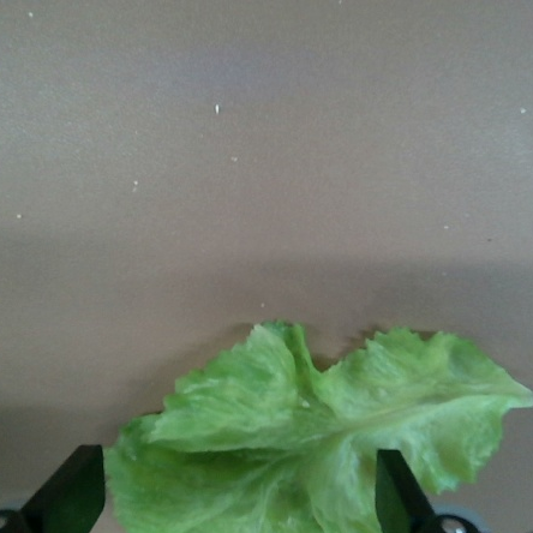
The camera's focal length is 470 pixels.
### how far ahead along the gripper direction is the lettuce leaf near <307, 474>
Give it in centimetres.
1.9 centimetres

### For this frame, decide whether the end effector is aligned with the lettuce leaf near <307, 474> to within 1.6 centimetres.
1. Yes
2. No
2

